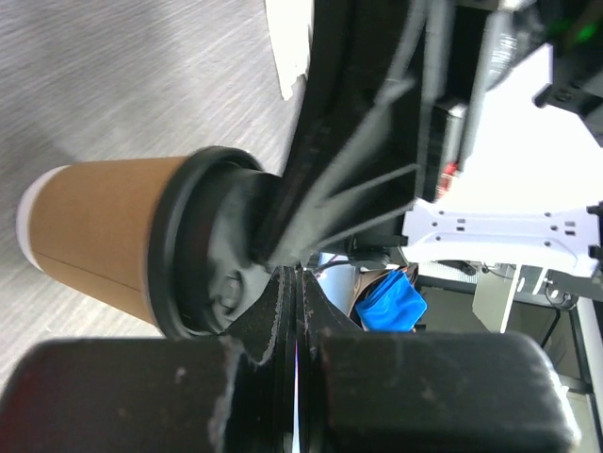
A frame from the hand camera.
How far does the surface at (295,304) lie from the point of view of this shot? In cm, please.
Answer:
Its depth is about 10.1 centimeters.
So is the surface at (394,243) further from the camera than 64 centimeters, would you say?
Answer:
No.
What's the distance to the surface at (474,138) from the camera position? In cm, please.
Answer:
Estimated at 16.0 centimeters.
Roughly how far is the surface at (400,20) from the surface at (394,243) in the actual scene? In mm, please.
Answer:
361 millimeters
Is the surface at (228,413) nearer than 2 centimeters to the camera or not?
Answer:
No.
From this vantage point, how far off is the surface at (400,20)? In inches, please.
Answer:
I'd estimate 4.5 inches.
